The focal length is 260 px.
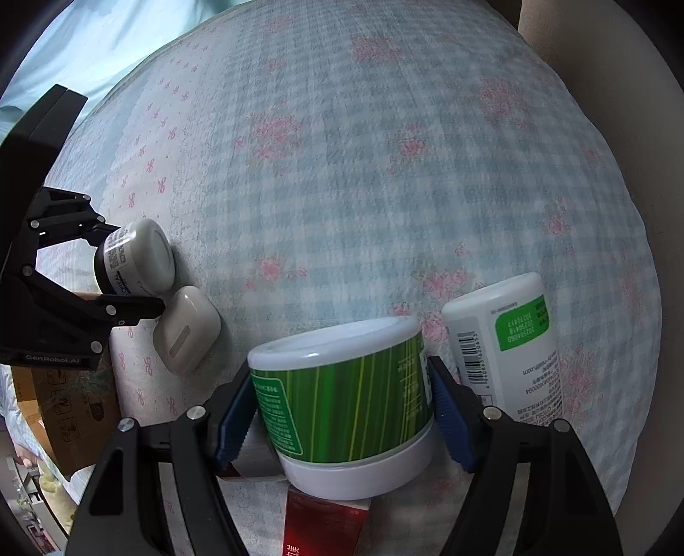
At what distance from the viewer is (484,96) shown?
0.417 feet

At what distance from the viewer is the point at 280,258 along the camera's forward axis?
14.6 cm

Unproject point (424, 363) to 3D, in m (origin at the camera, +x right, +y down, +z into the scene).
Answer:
(0.030, 0.026, 0.090)

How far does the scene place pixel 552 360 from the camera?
0.08 meters

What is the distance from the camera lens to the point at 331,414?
0.07 meters

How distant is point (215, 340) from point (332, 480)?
0.376 ft

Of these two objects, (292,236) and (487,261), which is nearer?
(487,261)

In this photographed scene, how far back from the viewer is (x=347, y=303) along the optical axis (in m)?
0.14

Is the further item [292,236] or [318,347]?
[292,236]

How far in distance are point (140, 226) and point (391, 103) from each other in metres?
0.18

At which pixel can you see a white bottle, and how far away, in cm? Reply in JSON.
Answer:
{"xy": [505, 342], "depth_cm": 8.0}

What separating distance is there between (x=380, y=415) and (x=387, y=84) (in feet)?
0.65

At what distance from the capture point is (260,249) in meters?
0.15

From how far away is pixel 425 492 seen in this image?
117mm

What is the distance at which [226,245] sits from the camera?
0.505ft

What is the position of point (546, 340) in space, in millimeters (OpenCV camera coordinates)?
(78, 18, 77)

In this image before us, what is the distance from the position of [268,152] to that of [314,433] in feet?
0.54

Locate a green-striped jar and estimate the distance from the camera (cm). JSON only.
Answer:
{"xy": [342, 394], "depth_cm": 7.1}
